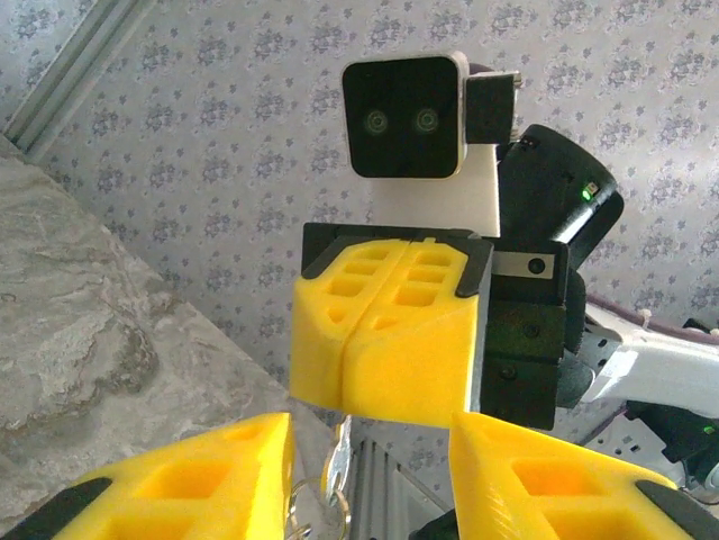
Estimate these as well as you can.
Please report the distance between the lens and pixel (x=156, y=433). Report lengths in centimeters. Maybe 44.4 cm.
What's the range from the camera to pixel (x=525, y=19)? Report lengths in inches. 24.4 in from the camera.
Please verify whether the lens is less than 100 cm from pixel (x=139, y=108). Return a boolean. true
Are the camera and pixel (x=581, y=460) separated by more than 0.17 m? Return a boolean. false
